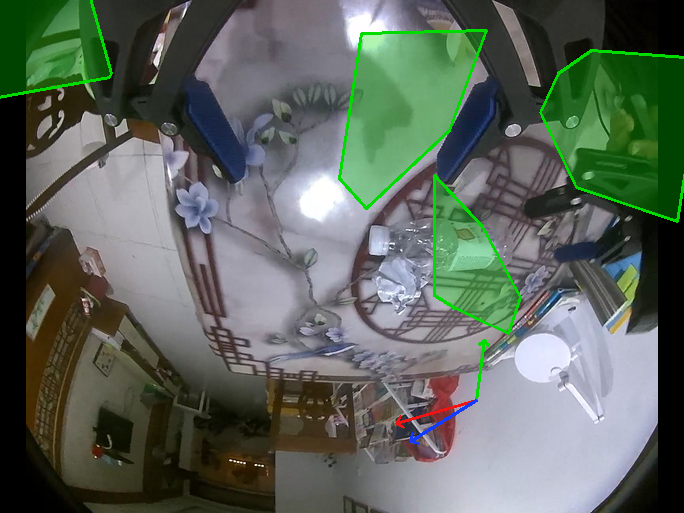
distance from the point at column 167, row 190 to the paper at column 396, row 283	27.7 centimetres.
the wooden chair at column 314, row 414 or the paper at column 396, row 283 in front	The paper.
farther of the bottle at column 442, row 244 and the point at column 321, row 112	The bottle at column 442, row 244.
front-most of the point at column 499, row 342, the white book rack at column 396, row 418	The point at column 499, row 342.
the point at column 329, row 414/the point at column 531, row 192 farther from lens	The point at column 329, row 414.
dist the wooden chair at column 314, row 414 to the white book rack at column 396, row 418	43.3 centimetres.
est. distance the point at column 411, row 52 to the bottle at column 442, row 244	18.7 centimetres.
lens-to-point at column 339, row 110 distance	18.9 centimetres.
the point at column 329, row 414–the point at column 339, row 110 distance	117.9 centimetres.
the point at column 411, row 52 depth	15.3 centimetres.
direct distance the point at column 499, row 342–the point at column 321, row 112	66.7 centimetres.
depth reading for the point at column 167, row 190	22.1 centimetres.
